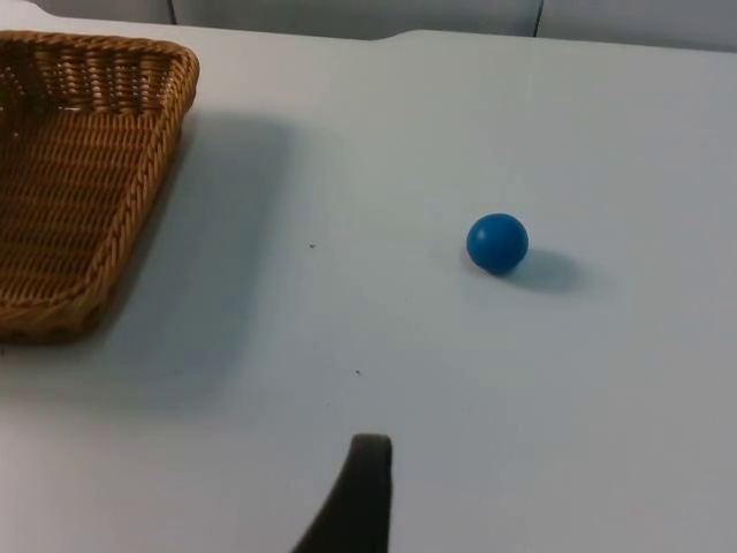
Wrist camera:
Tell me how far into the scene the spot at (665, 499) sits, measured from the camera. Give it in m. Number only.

0.403

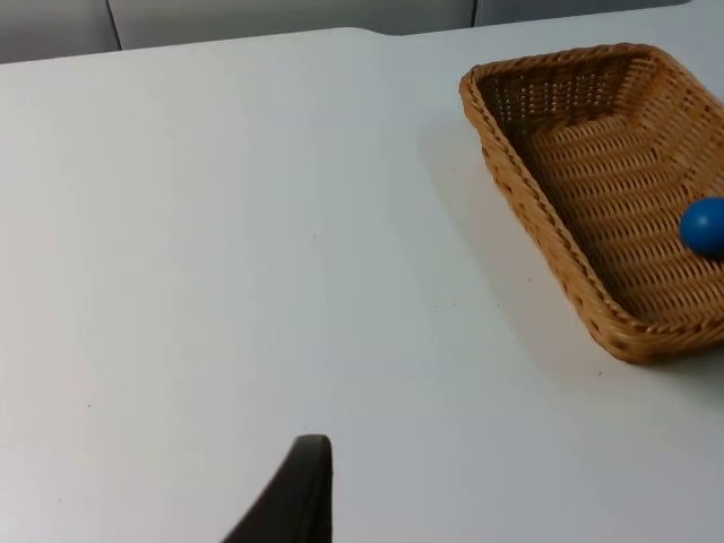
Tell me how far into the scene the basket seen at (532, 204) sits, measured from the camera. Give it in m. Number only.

0.494

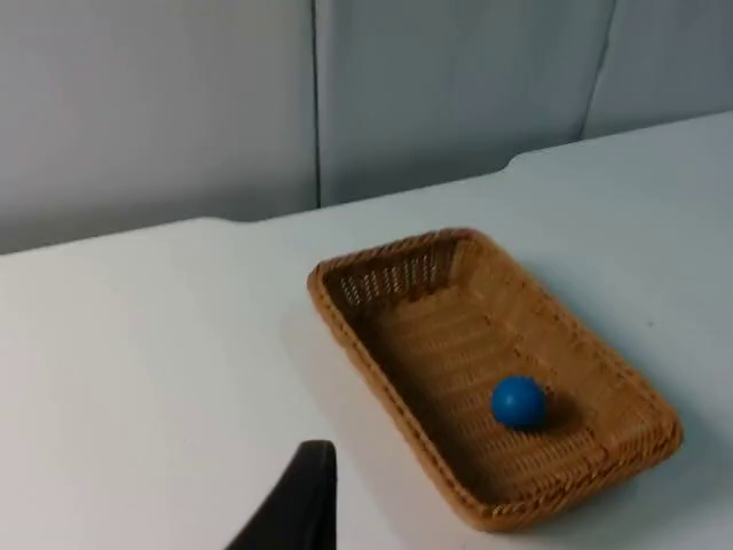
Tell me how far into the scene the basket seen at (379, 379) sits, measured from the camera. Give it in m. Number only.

0.542

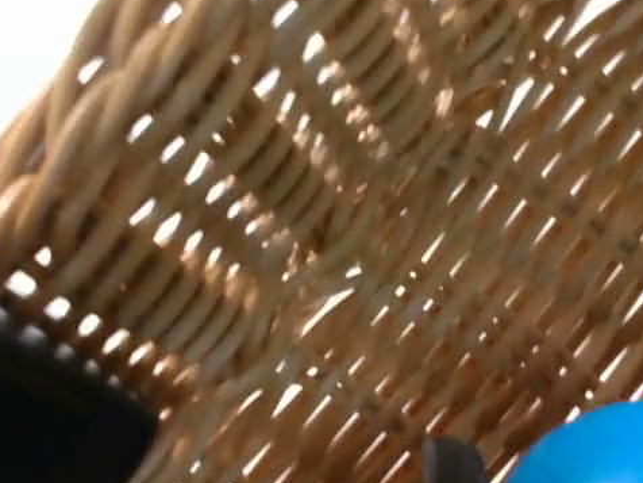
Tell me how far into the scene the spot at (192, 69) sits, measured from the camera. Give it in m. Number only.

0.114

